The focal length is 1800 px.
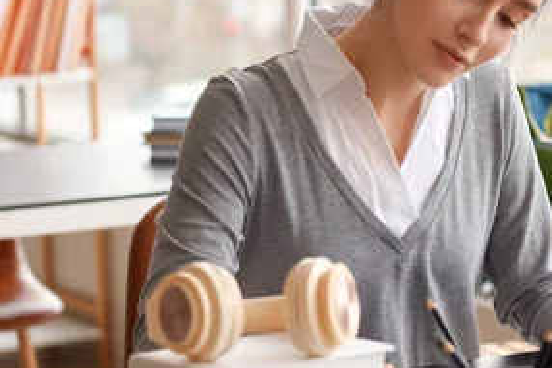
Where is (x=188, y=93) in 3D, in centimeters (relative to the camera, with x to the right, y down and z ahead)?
(-25, -26, 522)

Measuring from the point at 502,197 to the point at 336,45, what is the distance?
28cm

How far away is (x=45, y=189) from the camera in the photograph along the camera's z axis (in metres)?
3.24

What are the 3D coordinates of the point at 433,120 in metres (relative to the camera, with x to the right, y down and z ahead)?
(0.18, -0.07, 2.04)

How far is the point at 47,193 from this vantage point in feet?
10.5

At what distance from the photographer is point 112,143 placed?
3824 mm

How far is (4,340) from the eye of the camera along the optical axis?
205 inches

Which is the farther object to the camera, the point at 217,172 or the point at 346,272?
the point at 217,172

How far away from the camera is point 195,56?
204 inches

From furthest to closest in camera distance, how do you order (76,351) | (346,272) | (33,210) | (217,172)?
(76,351) > (33,210) > (217,172) > (346,272)

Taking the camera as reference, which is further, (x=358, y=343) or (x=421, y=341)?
(x=421, y=341)

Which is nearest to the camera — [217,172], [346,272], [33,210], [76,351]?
[346,272]

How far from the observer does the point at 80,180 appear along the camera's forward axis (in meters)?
3.35

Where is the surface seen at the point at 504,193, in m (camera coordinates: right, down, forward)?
(0.27, 0.01, 2.09)

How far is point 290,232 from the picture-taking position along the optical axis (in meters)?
1.94

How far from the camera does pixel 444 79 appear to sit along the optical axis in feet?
6.02

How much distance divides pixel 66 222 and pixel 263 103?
1258mm

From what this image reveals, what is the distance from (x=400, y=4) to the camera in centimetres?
187

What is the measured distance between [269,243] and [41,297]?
66.5 inches

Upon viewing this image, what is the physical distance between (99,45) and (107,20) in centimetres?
9

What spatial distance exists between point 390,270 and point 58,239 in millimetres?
3507

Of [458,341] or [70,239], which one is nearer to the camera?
[458,341]

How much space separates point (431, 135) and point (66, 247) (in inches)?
134
